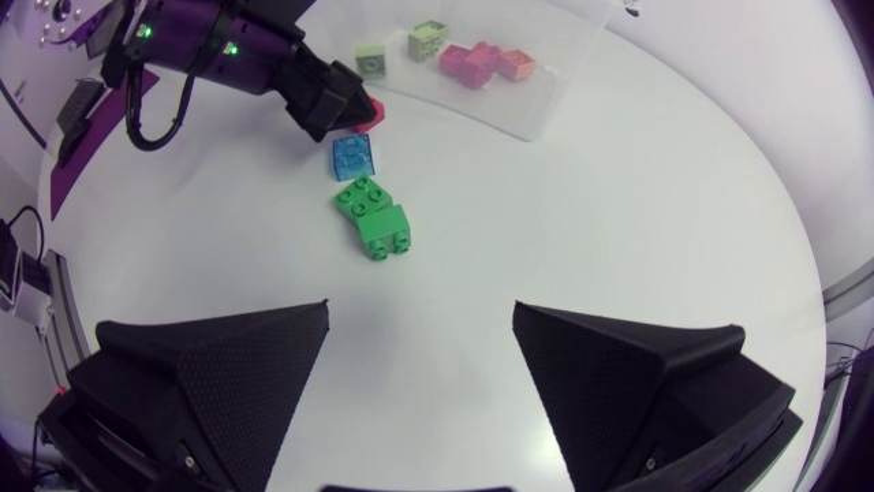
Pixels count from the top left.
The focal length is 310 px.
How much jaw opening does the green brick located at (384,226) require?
3.2 cm
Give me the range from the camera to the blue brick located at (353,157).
24.0 cm
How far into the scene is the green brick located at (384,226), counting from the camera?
20.0 cm
